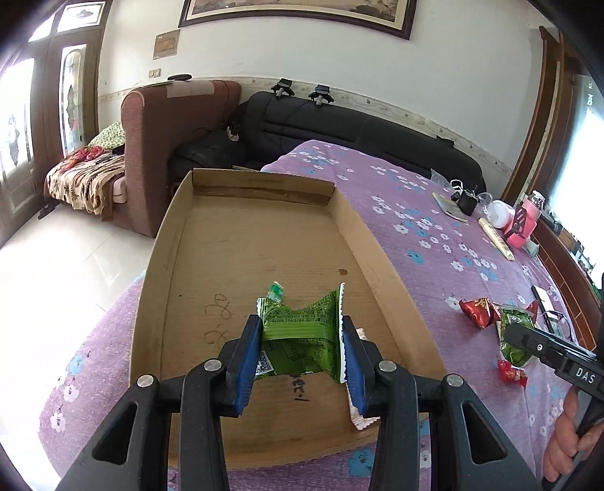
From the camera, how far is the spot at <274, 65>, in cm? Maybe 127.6 cm.
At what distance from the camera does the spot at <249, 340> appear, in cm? Its depth is about 9.4 cm.
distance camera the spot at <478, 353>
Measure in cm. The depth is 19.2 cm.
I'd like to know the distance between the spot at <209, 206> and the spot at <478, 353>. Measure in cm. Around 37.1 cm, point to point.
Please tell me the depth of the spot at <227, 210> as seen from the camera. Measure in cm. 27.0 cm.
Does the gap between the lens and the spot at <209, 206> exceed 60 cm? no
